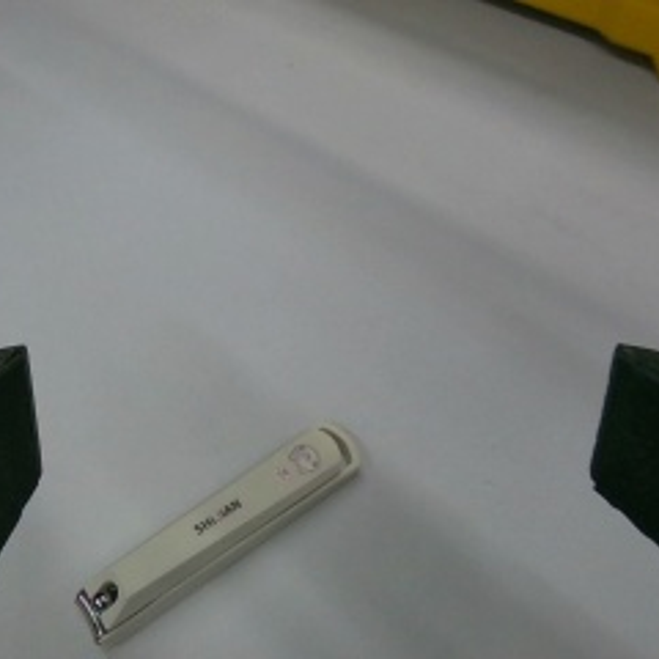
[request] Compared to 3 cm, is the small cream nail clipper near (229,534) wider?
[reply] No.
